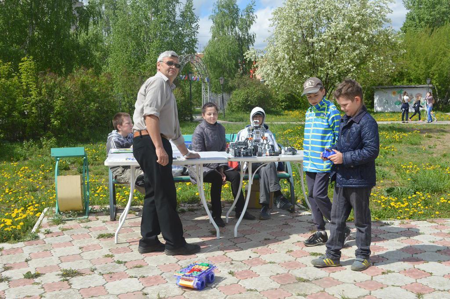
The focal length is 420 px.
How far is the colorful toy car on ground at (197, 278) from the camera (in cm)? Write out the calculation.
Edge pixels: (174, 276), (214, 276)
True span ≈ 33.8 cm
Span in pixels = 214 - 174 = 40 px
Depth = focal length × true span / span in pixels = 420 × 33.8 / 40 = 354.9 cm
